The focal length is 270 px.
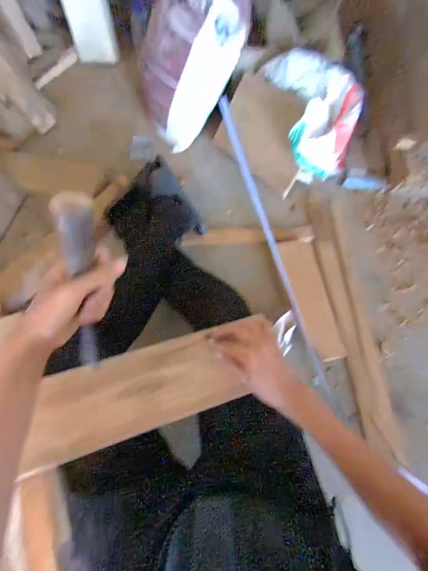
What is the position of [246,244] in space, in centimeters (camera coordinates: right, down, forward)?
(9.7, -12.0, 80.3)

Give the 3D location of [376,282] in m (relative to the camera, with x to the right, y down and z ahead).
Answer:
(0.505, -0.008, 0.846)

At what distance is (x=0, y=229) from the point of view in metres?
0.87

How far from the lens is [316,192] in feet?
2.97

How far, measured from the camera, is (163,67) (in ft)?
2.88

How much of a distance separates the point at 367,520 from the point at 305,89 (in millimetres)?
1024

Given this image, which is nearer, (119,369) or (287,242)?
(119,369)

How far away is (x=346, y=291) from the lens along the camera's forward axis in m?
0.81

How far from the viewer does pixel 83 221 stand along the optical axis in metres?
0.26

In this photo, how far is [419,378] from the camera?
0.73m

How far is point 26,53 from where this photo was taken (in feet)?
3.52

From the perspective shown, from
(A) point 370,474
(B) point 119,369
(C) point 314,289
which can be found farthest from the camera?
(C) point 314,289

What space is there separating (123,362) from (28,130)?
3.296 feet

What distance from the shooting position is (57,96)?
1003 mm

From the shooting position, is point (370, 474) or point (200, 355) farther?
point (370, 474)

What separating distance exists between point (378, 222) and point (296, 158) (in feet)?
1.10

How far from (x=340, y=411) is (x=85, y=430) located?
0.58 m

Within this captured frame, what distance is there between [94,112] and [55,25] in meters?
0.51

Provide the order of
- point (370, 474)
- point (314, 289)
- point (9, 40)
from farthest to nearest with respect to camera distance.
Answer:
point (9, 40), point (314, 289), point (370, 474)

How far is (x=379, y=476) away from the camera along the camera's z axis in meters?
0.62

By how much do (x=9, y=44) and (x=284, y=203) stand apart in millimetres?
1252

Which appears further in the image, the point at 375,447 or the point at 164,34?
the point at 164,34

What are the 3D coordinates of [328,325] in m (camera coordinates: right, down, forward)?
(0.317, 0.113, 0.758)
